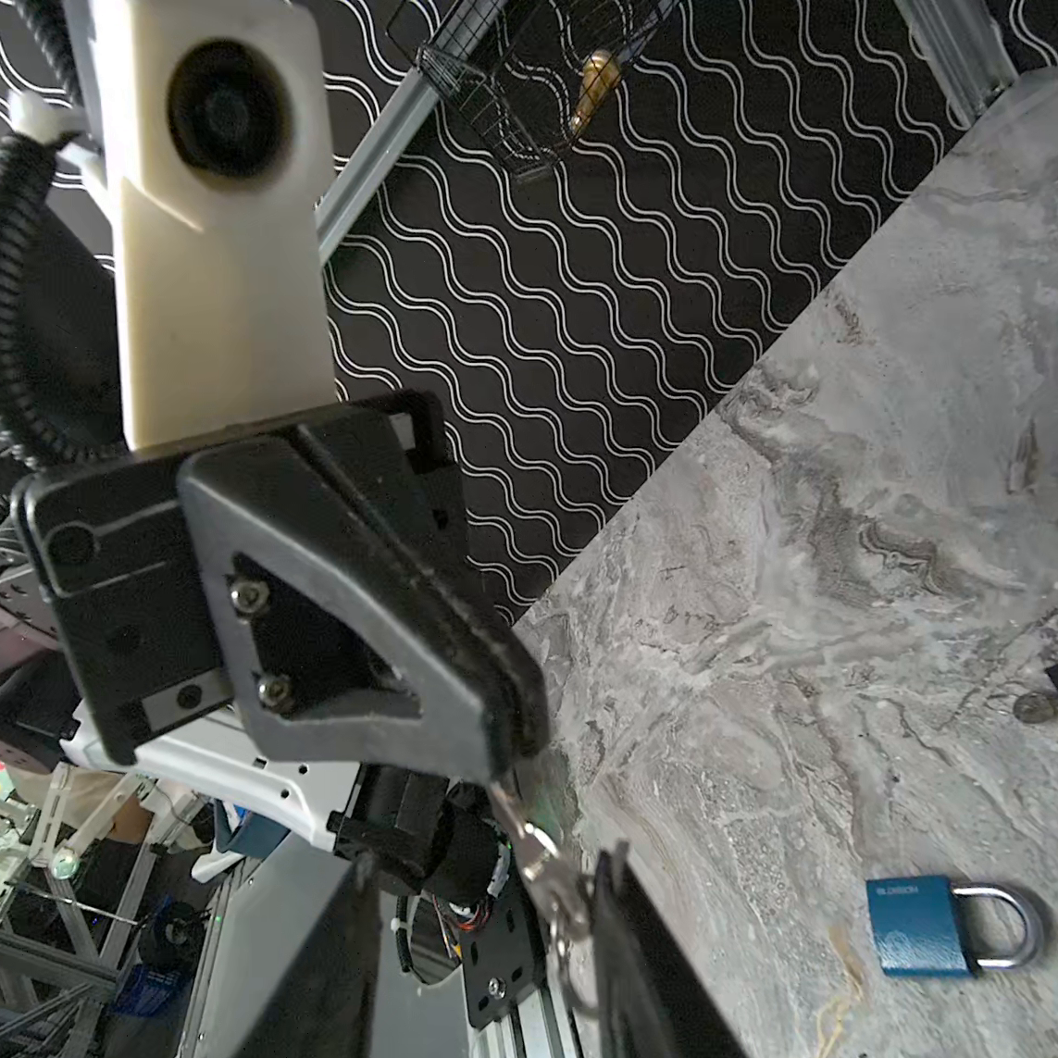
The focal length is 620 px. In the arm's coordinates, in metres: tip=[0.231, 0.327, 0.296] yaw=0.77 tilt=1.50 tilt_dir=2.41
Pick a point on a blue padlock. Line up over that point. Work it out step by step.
Blue padlock: at (919, 939)
Where the gripper would land: below the picture
Gap right in the picture ≈ -0.001 m
Gap up in the picture ≈ 0.088 m
Picture right, in the arm's axes = (cos(yaw), sin(yaw)) = (cos(0.77), sin(0.77)) = (0.718, 0.696)
Picture up, in the arm's axes = (-sin(yaw), cos(yaw)) = (-0.696, 0.718)
Move = gap right × picture right + gap up × picture up = -0.001 × (0.718, 0.696) + 0.088 × (-0.696, 0.718) = (-0.062, 0.062) m
New position = tip + move = (0.231, 0.327) + (-0.062, 0.062) = (0.169, 0.389) m
Length of the move = √((-0.062)² + 0.062²) = 0.088 m
Lined up before the move (within 0.02 m)? 0.088 ≥ 0.02, so no
